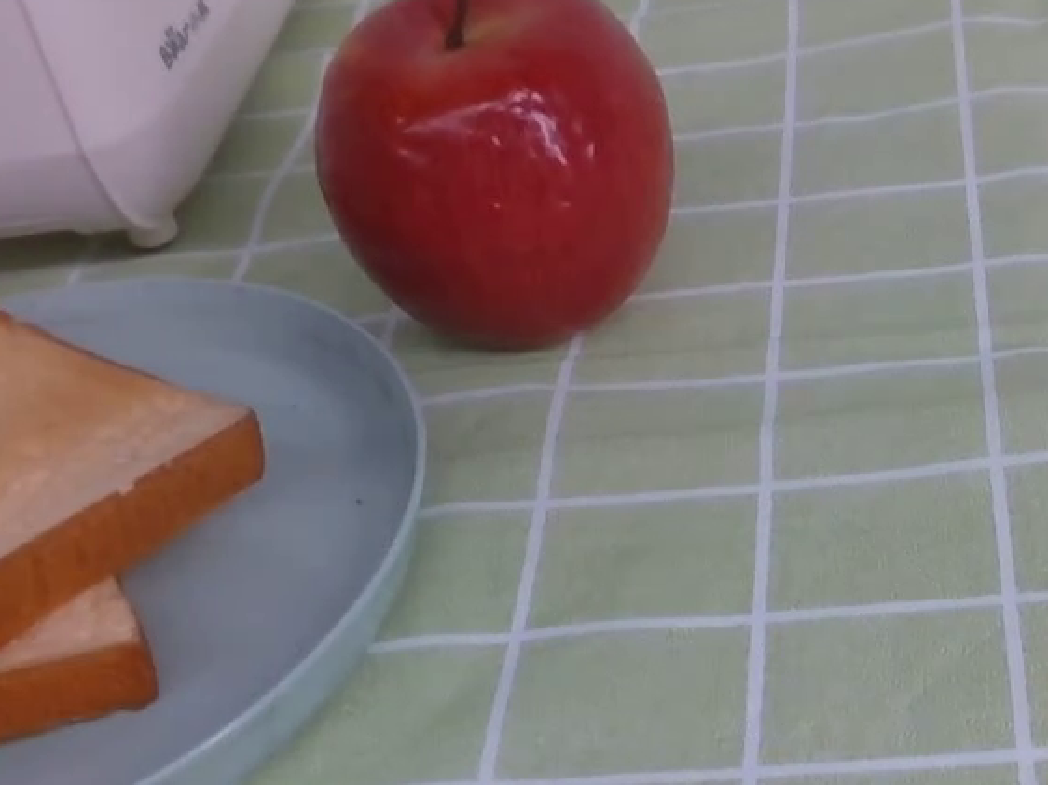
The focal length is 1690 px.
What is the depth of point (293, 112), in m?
0.509
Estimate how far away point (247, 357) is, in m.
0.397
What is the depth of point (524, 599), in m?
0.335
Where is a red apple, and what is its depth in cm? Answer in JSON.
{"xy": [496, 140], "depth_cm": 35.2}
